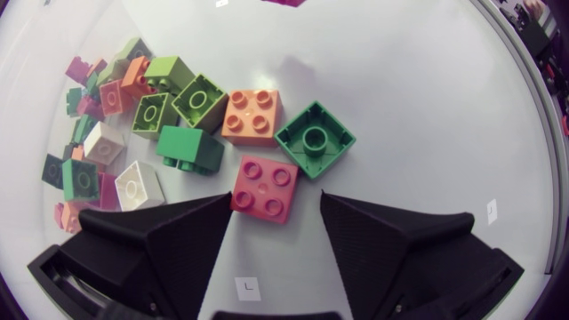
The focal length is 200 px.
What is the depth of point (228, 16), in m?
0.181
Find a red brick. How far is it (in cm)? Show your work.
Pixel: (265, 188)
Edges: (257, 217), (271, 160)
Span in the image = √((271 − 257)² + (217 − 160)²) = 59 px
Actual span ≈ 3.1 cm
Distance from the camera = focal length × actual span ÷ span in the image = 200 × 3.1 ÷ 59 = 10.5 cm
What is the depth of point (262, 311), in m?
0.098
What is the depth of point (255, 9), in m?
0.177
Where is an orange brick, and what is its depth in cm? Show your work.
Pixel: (252, 116)
Edges: (224, 116), (279, 118)
Span in the image = √((279 − 224)² + (118 − 116)²) = 55 px
Actual span ≈ 3.3 cm
Distance from the camera = focal length × actual span ÷ span in the image = 200 × 3.3 ÷ 55 = 12.0 cm
